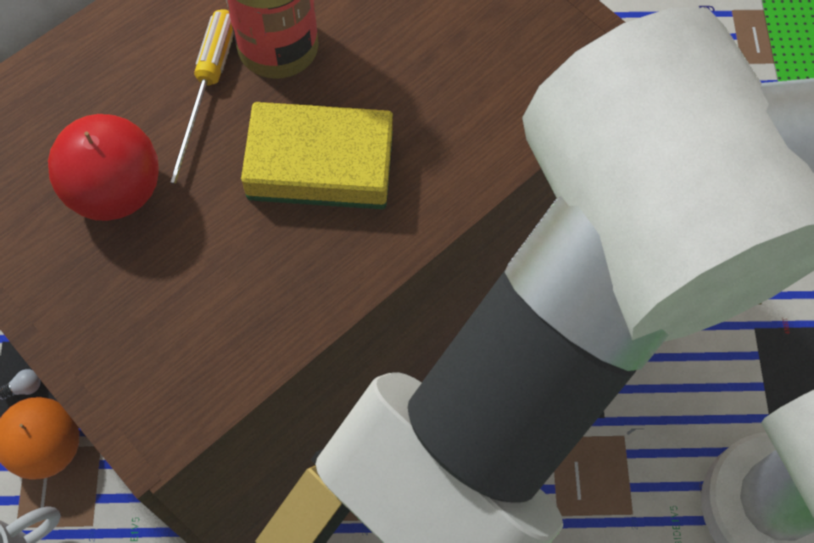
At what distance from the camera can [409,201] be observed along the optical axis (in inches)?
26.51

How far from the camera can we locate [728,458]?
895mm

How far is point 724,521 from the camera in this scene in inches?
34.36

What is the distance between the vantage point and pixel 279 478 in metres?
0.779

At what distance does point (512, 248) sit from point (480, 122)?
12.3cm

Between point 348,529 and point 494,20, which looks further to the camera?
point 348,529

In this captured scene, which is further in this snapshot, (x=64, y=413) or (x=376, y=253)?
(x=64, y=413)

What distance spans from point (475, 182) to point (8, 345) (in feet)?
1.712

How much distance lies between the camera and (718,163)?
36.2cm

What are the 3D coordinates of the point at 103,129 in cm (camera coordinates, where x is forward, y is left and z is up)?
(62.3, 18.4, 8.6)

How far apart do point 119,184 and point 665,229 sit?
1.213ft

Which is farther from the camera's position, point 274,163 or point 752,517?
point 752,517

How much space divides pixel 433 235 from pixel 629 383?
1.220 feet

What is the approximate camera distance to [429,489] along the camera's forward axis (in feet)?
1.440

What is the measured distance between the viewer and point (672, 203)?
364 millimetres

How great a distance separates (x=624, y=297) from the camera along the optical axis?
0.385m

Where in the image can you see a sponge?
[318,155]

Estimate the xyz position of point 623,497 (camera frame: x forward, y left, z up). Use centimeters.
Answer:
(91.5, -19.2, -20.0)

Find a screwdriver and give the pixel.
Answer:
[208, 69]
